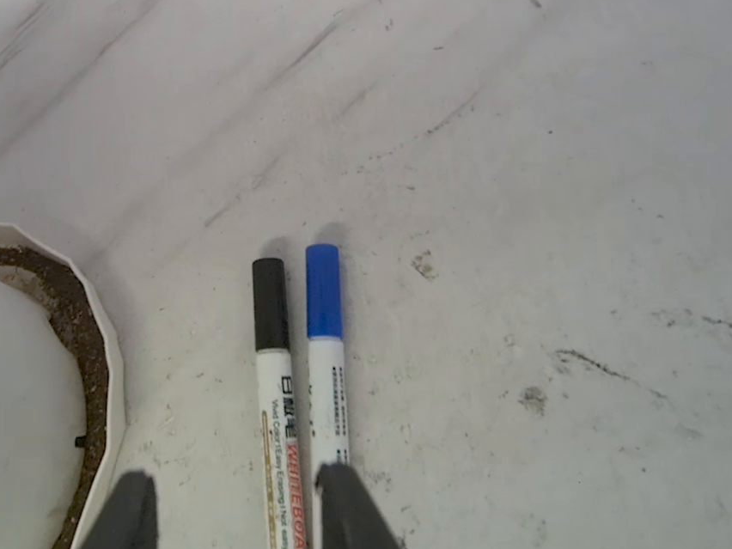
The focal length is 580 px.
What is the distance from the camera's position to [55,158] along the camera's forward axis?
0.268m

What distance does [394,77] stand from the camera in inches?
10.09

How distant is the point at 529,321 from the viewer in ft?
0.761

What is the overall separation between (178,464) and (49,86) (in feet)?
0.643

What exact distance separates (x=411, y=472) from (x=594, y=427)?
0.061m

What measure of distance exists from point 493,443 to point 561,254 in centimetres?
6.8

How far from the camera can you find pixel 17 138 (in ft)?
0.896

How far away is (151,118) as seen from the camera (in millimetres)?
266

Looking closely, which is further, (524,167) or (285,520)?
(524,167)

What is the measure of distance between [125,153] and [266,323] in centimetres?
11.2

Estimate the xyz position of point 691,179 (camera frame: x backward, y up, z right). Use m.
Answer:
(-0.236, 0.034, 0.111)

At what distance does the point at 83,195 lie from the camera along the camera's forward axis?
0.262 meters

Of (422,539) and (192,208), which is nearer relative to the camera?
(422,539)

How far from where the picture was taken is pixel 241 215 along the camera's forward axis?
0.825 ft

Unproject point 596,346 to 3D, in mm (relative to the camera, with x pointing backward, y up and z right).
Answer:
(-228, -20, 75)

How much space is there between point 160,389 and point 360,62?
16.1 cm

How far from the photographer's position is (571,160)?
0.793ft

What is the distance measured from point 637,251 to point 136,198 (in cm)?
20.4

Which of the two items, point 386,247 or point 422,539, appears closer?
point 422,539

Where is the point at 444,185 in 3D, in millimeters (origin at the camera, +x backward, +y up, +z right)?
(-245, 35, 29)

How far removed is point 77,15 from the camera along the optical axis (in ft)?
0.937
